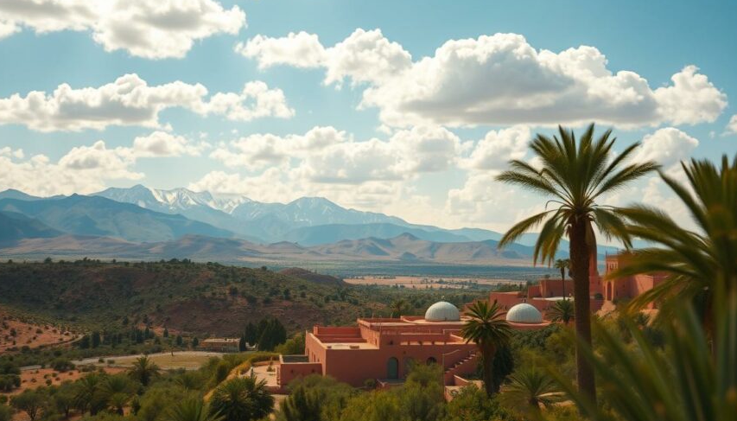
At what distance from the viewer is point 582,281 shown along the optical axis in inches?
635

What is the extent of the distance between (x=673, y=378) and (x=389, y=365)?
3792cm

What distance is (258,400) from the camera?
3177 centimetres

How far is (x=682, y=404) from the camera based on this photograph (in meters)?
4.99

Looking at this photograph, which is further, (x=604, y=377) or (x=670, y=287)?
(x=670, y=287)

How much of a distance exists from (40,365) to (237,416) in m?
49.8

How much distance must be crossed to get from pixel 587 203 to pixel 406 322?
3930 centimetres

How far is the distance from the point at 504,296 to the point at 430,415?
37300 millimetres

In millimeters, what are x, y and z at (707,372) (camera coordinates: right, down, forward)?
(2485, 1186, 4897)

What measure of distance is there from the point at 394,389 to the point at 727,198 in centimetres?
2411

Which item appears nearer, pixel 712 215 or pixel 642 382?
pixel 642 382

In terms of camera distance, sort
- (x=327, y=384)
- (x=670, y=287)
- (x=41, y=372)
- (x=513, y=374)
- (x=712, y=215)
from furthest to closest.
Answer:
1. (x=41, y=372)
2. (x=327, y=384)
3. (x=513, y=374)
4. (x=670, y=287)
5. (x=712, y=215)

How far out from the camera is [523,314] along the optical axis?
4945 cm

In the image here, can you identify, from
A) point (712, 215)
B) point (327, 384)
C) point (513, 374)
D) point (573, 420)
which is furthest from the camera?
point (327, 384)

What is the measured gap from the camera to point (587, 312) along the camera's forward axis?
15.6 m

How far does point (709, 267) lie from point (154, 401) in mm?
32589

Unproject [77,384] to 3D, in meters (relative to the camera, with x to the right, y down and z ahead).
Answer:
(-22.03, 13.15, 50.01)

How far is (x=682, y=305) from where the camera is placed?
5.23m

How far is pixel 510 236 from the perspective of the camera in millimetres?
16686

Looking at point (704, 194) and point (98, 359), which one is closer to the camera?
point (704, 194)

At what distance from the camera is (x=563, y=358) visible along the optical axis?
38.2m

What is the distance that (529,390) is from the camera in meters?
23.8

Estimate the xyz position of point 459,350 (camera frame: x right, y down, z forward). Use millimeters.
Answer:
(5844, 9025, 42853)
